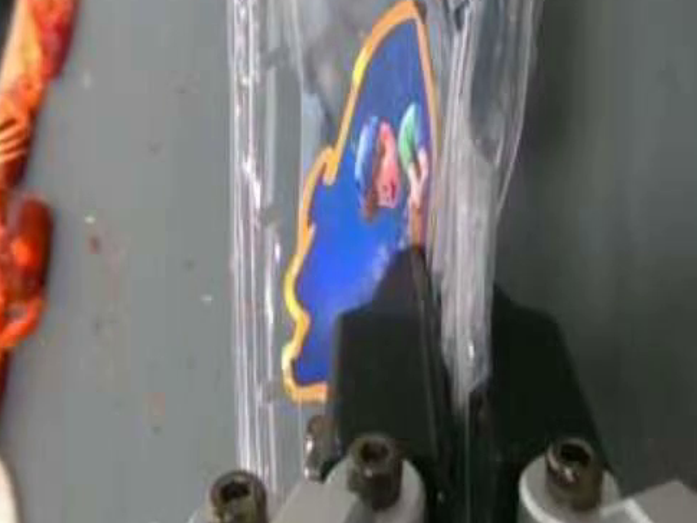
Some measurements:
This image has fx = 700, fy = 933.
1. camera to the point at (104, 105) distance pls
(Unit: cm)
Close to 38.9cm.
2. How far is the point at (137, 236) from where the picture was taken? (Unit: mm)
Roughly 327mm from the viewpoint.
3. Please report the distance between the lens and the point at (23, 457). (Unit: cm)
About 39.8cm.
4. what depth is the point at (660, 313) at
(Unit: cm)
Roughly 13.2cm.
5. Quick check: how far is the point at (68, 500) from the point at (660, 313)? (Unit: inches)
The distance is about 11.6in.
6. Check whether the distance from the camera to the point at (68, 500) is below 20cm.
no
